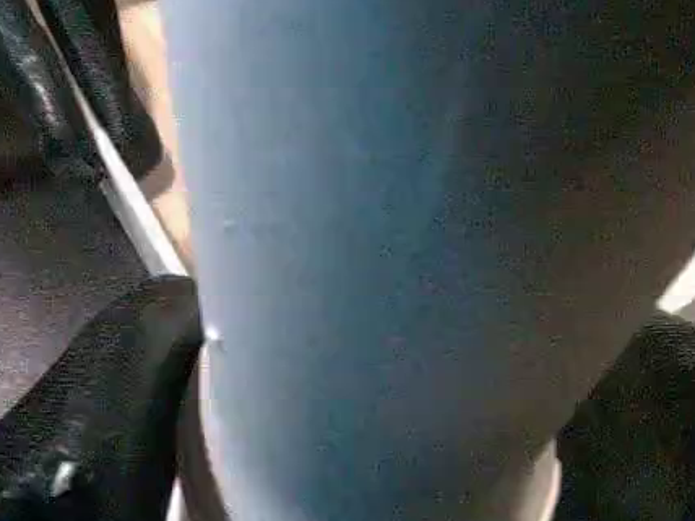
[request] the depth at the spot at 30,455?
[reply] 6 cm
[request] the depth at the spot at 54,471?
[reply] 6 cm
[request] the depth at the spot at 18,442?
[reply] 6 cm
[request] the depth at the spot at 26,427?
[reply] 6 cm
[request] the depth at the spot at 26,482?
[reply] 6 cm
